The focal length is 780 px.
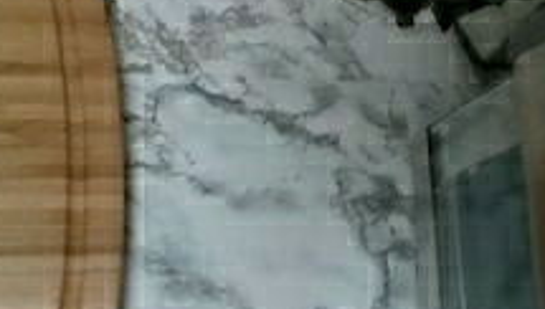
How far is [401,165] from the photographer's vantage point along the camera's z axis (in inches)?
16.66

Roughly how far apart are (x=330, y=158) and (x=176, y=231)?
9.1 centimetres

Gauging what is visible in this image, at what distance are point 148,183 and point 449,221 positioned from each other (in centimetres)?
15.2

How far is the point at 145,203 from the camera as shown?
15.58 inches

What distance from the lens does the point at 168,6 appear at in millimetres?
428

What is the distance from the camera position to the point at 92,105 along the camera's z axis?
387 millimetres

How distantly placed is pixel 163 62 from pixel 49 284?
0.131 metres

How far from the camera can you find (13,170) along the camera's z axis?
373 millimetres

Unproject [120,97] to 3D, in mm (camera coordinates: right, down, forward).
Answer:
(-79, -30, 410)

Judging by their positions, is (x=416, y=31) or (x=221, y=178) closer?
(x=221, y=178)

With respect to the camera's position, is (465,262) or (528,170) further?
(465,262)

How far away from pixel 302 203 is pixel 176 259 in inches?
2.82

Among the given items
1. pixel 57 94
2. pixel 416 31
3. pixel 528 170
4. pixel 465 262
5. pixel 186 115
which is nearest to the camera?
pixel 528 170

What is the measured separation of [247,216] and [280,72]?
0.083 meters

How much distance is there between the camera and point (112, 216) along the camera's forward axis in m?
0.374

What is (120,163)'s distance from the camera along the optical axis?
0.382 m

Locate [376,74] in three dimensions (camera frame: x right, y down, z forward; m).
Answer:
(0.058, -0.045, 0.436)

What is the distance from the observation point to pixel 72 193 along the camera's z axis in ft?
1.230

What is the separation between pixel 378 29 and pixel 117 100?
0.154 metres

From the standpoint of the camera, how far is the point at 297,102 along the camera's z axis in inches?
16.68

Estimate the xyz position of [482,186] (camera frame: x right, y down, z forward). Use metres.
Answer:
(0.091, 0.014, 0.337)

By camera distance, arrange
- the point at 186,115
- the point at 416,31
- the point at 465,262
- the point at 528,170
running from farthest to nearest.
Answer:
the point at 416,31, the point at 186,115, the point at 465,262, the point at 528,170

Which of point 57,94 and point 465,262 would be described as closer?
point 465,262
